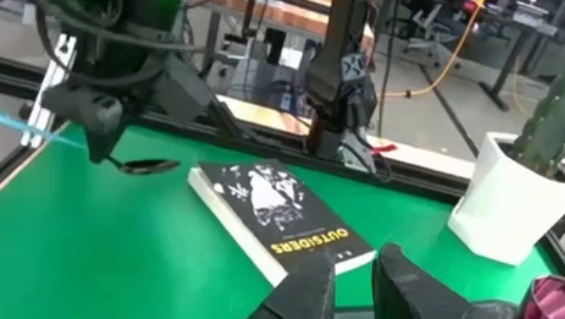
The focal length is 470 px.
Operator: Please tell me the depth of the black book at [280, 218] as seen from the camera. In cm, please.
Robot: 55.0
Operator: Which object, the spoon at [149, 166] or the spot at [297, 9], has more distance to the camera?
Robot: spot at [297, 9]
Operator: Please identify which of the spot at [15, 283] and the spot at [147, 194] is nearest the camera.
Robot: spot at [15, 283]
Operator: distance from camera to the spot at [362, 189]? In cm, please.
Robot: 68.6
Operator: For this image, determine the depth of the spot at [545, 132]. In cm, please.
Robot: 56.1
Operator: Which is nearer to us in this shot, the spot at [493, 220] or the spot at [284, 71]?
Robot: spot at [493, 220]
Operator: Can you estimate how far the spot at [362, 189] is from the spot at [284, 71]? In cm, please.
Robot: 216.8
Operator: how far the spoon at [149, 166] from the black book at [280, 218]
In cm, please.
Robot: 18.0
